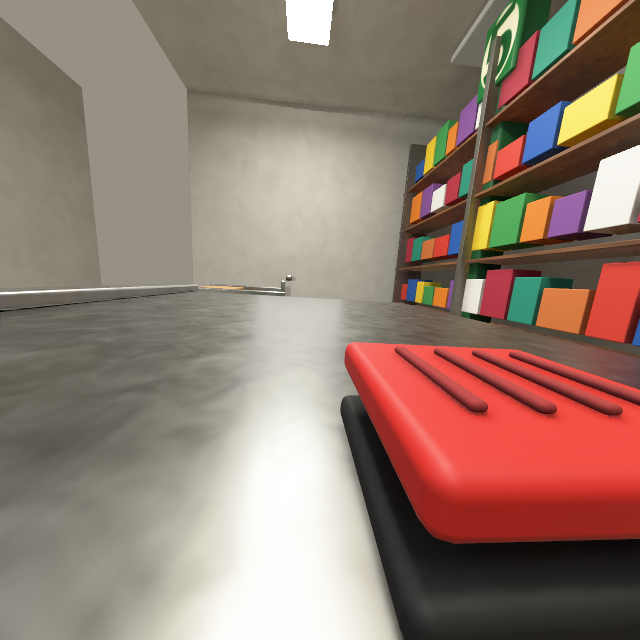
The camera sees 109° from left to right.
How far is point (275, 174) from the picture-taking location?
4083 millimetres

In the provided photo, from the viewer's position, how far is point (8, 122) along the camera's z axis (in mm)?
2995

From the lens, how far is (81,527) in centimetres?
10.5

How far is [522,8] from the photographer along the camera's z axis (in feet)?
6.316

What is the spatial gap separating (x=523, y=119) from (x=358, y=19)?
2.211m

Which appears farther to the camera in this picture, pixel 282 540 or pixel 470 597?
pixel 282 540

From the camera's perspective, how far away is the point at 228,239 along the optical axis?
4216 mm

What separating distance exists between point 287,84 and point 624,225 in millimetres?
4465

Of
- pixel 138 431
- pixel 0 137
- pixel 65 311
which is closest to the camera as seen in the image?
pixel 138 431

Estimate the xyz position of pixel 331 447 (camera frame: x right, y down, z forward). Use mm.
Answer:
(8, 92, 165)

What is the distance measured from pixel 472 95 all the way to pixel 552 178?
293.4cm

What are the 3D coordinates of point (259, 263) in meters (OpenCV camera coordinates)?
(-1.149, -1.073, 4.328)

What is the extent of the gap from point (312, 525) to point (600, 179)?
7.665ft

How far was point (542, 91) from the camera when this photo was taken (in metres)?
1.804

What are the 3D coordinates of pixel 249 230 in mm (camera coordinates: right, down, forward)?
(-1304, -1655, 4215)

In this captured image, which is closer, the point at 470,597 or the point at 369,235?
the point at 470,597

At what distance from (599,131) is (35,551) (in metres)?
2.712

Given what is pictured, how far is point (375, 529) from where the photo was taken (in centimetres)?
10.1

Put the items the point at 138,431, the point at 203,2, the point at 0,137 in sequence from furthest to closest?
1. the point at 0,137
2. the point at 203,2
3. the point at 138,431

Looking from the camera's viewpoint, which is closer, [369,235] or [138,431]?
[138,431]

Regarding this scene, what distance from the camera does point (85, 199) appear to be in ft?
13.395

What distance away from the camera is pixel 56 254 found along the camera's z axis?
3650 mm

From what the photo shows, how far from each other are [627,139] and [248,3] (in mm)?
3769
